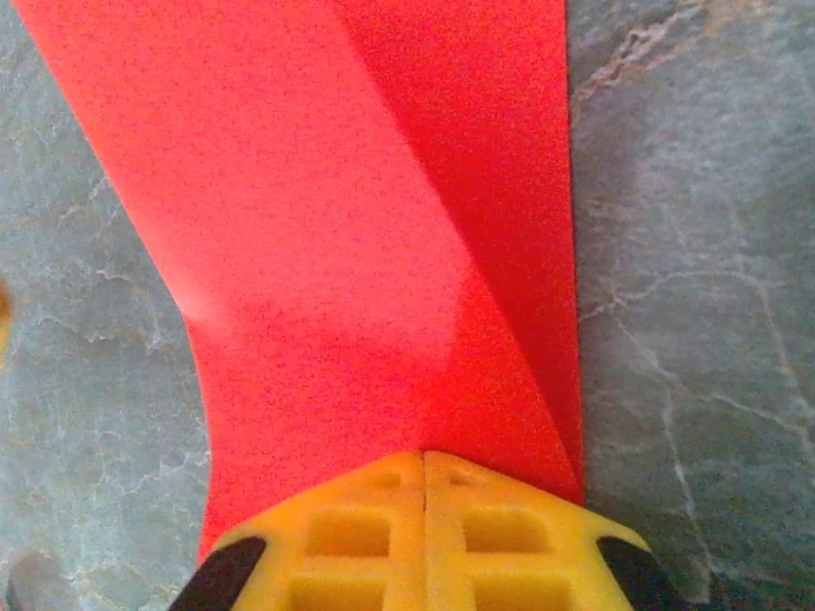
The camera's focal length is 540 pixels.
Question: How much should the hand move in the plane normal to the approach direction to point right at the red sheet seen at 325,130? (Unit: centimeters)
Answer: Move the gripper 1.9 cm to the left and 5.4 cm up.

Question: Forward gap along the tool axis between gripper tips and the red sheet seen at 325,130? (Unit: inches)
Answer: I'd say 1.1 in.

